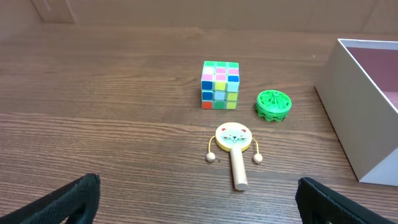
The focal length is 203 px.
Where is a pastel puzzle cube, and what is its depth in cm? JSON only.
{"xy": [221, 84], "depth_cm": 29.8}
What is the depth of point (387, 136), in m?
0.20
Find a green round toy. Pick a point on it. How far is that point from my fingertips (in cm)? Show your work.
Where the fingertips would meet: at (198, 184), depth ≈ 9.5 cm
Green round toy: at (274, 105), depth ≈ 30.7 cm
Ahead = object depth - fingertip depth = 30.7 - 9.5 = 21.2 cm
Right of the fingertips ≈ 11.3 cm
Down from the fingertips ≈ -4.5 cm
Straight-line distance = √(ahead² + right² + down²) = √(21.2² + 11.3² + (-4.5)²) = 24.4 cm
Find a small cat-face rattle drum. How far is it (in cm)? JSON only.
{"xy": [234, 144], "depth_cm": 26.8}
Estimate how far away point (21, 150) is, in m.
0.28
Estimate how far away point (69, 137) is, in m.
0.29
